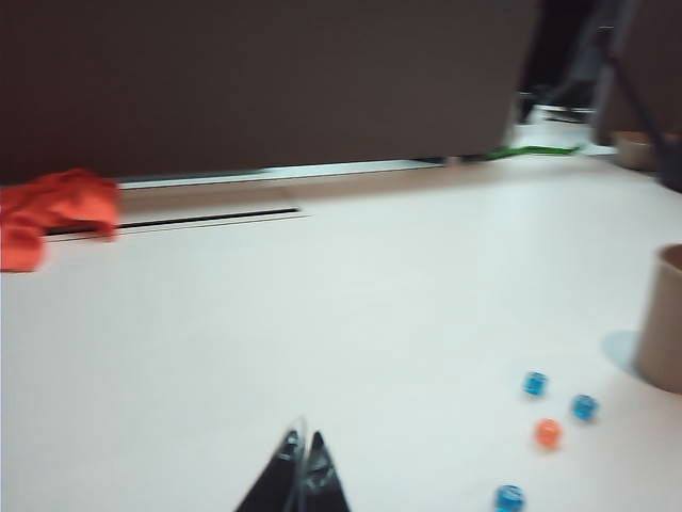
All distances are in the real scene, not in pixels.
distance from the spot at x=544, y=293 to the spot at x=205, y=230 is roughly 375 millimetres
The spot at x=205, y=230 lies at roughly 564 millimetres from the camera.
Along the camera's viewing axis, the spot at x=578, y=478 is 285 millimetres out.
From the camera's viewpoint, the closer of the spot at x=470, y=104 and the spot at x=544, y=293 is the spot at x=544, y=293.
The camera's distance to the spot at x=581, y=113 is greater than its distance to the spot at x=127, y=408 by 1061 millimetres.
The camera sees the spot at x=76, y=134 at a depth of 602 millimetres.
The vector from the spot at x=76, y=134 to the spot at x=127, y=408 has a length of 426 millimetres.
